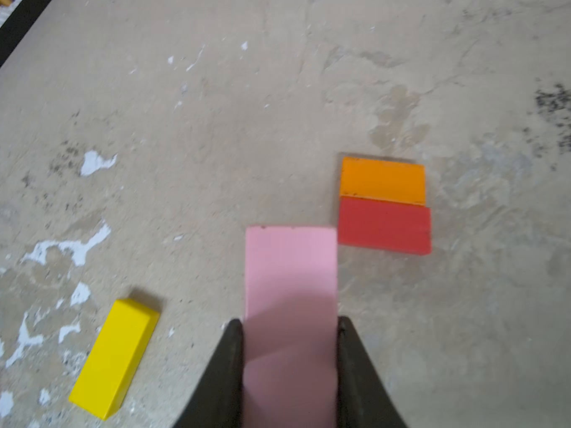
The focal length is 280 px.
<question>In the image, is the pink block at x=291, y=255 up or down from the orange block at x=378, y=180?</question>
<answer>Down.</answer>
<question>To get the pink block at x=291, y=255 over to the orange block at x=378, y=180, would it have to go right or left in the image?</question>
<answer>Right.</answer>
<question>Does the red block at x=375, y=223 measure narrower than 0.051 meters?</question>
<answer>Yes.</answer>
